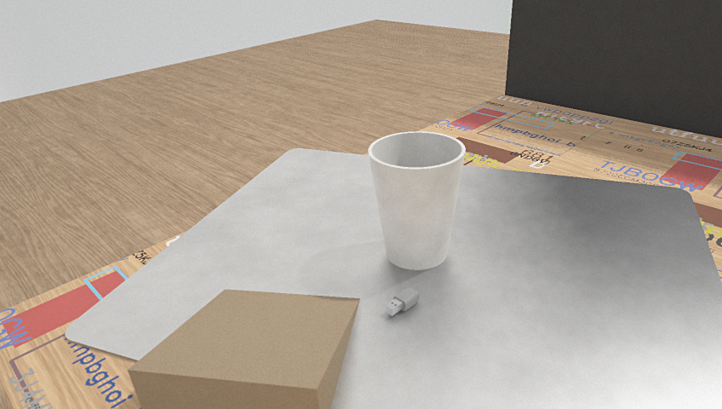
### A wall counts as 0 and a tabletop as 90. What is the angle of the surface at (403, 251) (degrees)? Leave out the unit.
7

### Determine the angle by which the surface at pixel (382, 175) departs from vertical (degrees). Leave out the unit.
7

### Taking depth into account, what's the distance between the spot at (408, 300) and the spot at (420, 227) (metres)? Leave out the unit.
0.063

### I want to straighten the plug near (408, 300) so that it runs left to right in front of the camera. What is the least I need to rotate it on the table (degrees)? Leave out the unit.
44

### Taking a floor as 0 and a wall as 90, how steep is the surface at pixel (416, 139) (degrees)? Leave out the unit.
83

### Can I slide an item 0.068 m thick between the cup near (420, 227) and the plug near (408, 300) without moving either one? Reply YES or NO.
NO

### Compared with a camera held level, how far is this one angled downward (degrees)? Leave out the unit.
29

